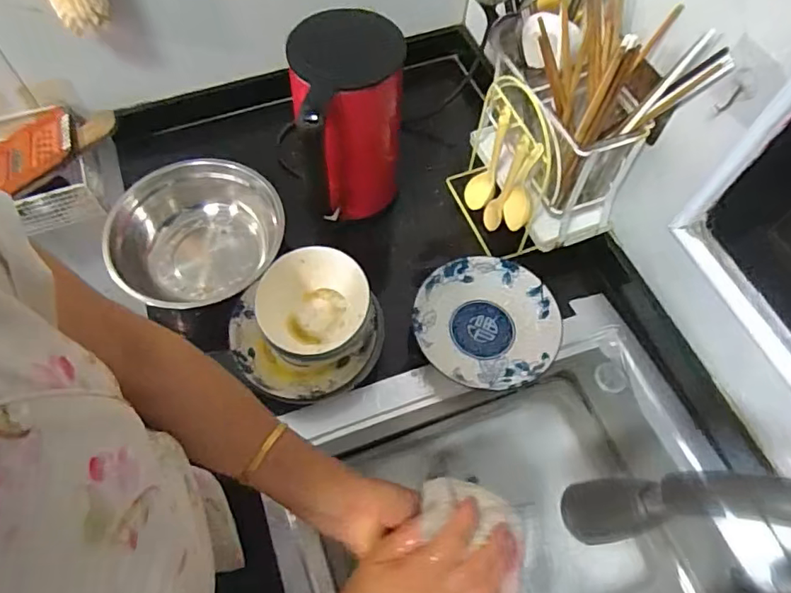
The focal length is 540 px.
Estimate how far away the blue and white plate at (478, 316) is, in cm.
68.3
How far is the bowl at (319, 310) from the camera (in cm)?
63.8
